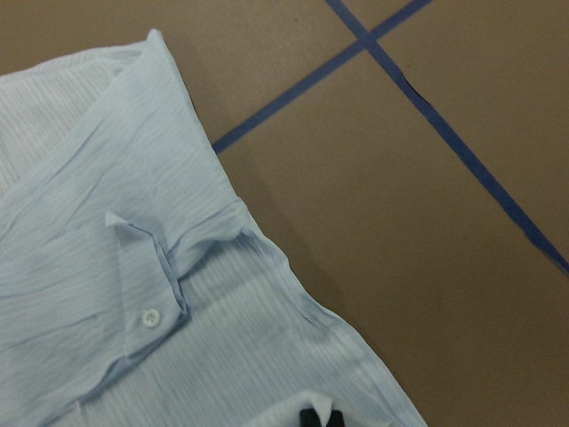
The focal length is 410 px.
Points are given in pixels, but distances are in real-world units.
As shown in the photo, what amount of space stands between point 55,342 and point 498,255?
1.069ft

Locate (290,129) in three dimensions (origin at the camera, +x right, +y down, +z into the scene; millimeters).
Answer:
(4, -64, 320)

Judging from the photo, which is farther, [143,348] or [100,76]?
[100,76]

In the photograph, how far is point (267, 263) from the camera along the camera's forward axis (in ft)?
0.979

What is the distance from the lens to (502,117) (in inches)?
11.67

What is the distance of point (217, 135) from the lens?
32.9 centimetres

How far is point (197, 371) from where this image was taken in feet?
0.940

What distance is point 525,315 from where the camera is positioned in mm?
267

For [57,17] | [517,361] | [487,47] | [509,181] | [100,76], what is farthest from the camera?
[57,17]

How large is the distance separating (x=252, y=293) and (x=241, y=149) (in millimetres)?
111

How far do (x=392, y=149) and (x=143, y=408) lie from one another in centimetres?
25.8

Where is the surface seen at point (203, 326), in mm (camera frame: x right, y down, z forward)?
(-59, 82, 296)

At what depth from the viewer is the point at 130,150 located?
33.1cm

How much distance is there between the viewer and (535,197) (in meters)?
0.281

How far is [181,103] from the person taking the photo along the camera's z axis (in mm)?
327

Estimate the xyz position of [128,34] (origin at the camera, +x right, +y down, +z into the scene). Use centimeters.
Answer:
(-13.8, -15.7, 36.2)

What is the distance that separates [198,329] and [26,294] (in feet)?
0.469

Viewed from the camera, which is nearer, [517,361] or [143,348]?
[517,361]

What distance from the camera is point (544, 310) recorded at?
266 millimetres

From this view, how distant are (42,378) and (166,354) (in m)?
0.098

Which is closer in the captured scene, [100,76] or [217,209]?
[217,209]

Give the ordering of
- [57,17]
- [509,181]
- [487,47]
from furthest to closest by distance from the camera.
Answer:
[57,17], [487,47], [509,181]

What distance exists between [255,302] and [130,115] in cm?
18.4
